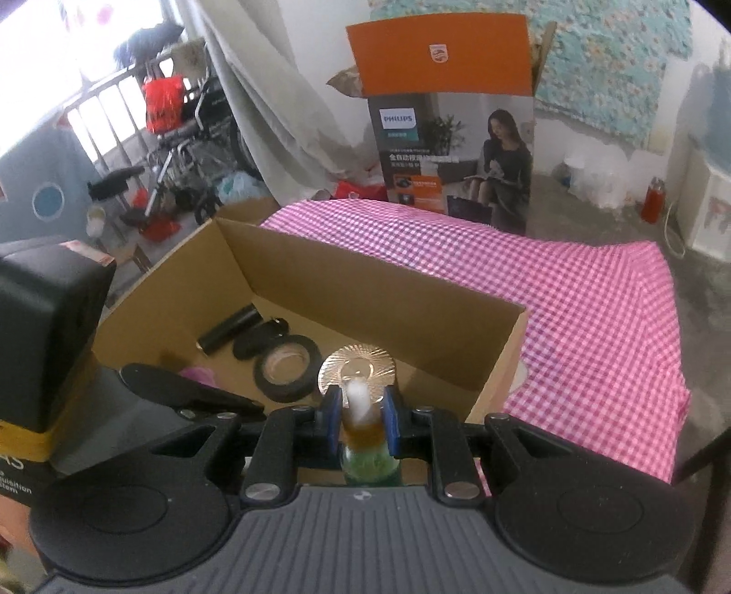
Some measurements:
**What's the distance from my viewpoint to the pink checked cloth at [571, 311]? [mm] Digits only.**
274

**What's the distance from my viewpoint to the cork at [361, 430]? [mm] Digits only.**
126

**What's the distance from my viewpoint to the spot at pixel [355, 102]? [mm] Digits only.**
1185

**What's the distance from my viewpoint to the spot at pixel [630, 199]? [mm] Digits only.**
1017

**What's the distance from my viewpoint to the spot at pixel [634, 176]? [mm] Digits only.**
961

